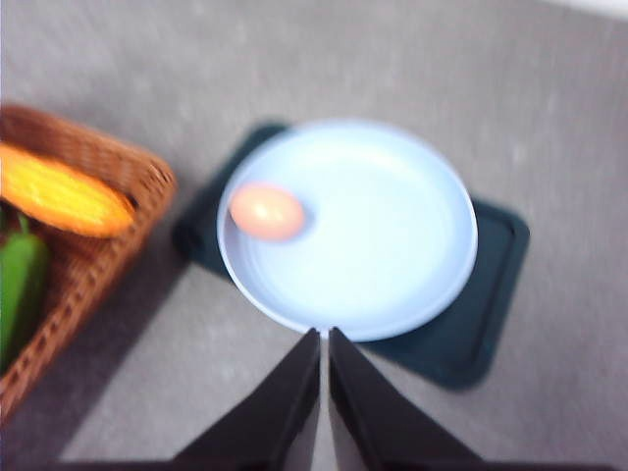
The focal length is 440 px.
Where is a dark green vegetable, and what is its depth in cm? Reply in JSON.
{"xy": [25, 255], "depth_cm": 31.4}
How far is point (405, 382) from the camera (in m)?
0.311
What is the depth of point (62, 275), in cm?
34.5
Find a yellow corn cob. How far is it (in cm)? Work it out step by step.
Location: (57, 195)
Edge pixels: (48, 224), (72, 168)
Size in pixels = sqrt((72 - 48)^2 + (224 - 168)^2) = 61 px
True size: about 4.6 cm
Distance from the camera = focal length * true size / size in pixels = 440 * 4.6 / 61 = 33.2 cm
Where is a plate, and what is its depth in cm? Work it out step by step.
Location: (380, 257)
Edge pixels: (219, 205), (476, 251)
Size in pixels = sqrt((476 - 219)^2 + (251 - 205)^2) = 261 px
True size: about 20.1 cm
Distance from the camera = focal length * true size / size in pixels = 440 * 20.1 / 261 = 33.9 cm
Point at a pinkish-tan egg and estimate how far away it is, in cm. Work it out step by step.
Location: (265, 211)
Edge pixels: (230, 200), (303, 224)
Size in pixels = sqrt((303 - 230)^2 + (224 - 200)^2) = 77 px
True size: about 6.0 cm
Distance from the camera = focal length * true size / size in pixels = 440 * 6.0 / 77 = 34.3 cm
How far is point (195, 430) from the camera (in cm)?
29.3
